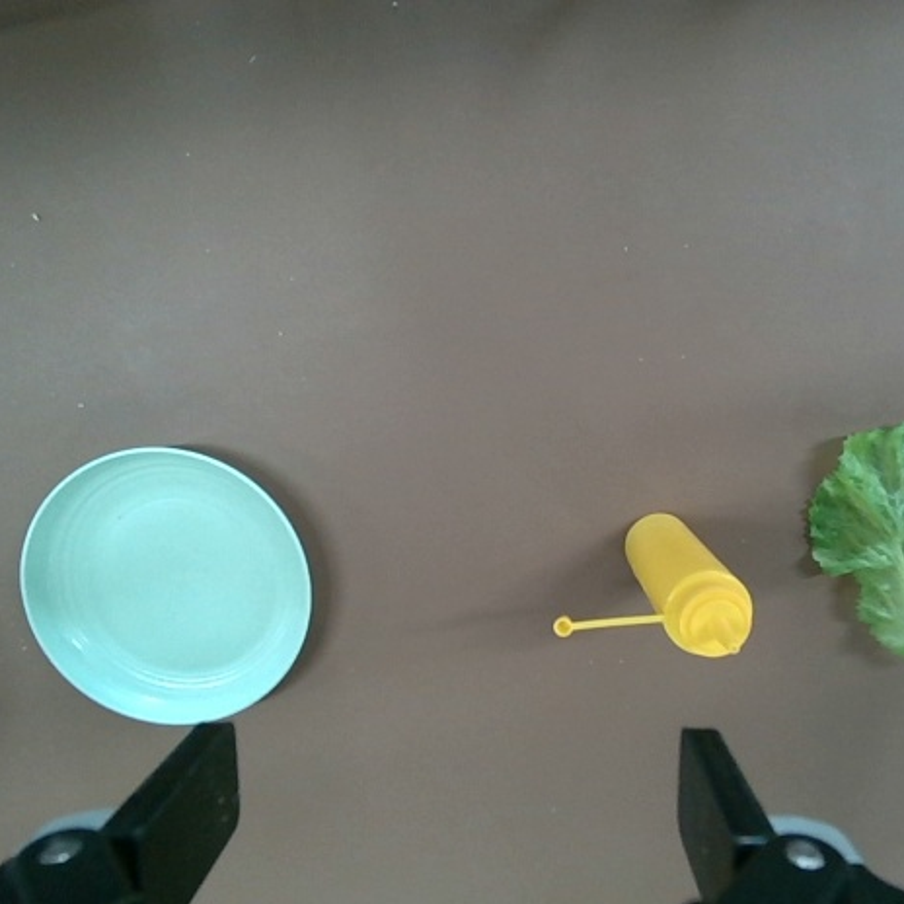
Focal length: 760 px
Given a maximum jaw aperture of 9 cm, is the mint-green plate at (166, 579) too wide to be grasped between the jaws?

yes

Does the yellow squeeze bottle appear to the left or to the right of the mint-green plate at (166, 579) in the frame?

right

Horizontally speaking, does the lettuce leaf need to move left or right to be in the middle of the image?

left

